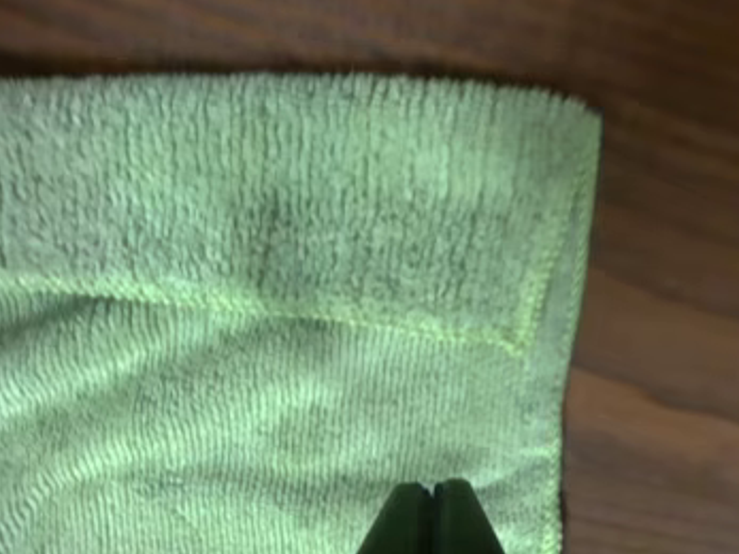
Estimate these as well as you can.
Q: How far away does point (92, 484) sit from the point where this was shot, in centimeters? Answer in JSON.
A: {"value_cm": 17.9}
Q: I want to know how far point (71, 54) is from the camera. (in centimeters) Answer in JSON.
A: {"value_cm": 16.3}
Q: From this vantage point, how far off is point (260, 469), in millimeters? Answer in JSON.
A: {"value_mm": 175}
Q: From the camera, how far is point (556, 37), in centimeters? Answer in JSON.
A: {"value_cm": 15.3}
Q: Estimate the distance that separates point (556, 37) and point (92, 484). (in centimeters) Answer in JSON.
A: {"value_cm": 15.6}
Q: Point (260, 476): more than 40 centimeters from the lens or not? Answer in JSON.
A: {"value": false}
